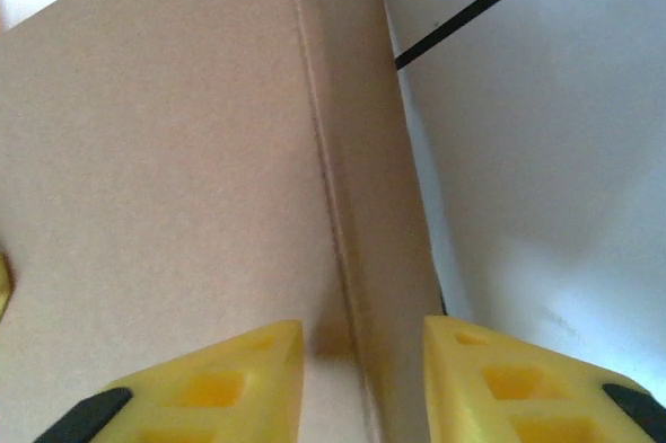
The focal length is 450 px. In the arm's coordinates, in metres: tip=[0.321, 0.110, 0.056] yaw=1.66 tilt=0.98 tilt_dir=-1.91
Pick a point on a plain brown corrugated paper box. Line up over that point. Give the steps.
Plain brown corrugated paper box: pixel (202, 180)
Going straight down, the gripper lands at: (361, 341)
Error right in the picture ≈ -0.038 m
Error up in the picture ≈ 0.033 m
Picture right, in the arm's axes = (cos(yaw), sin(yaw)) = (cos(1.66), sin(1.66)) = (-0.089, 0.996)
Picture up, in the arm's axes = (-sin(yaw), cos(yaw)) = (-0.996, -0.089)
Move = error right × picture right + error up × picture up = -0.038 × (-0.089, 0.996) + 0.033 × (-0.996, -0.089) = (-0.029, -0.041) m
New position = tip + move = (0.321, 0.110) + (-0.029, -0.041) = (0.292, 0.069) m
Length of the move = √((-0.029)² + (-0.041)²) = 0.050 m
Lined up already (within 0.02 m)? 0.050 ≥ 0.02, so no
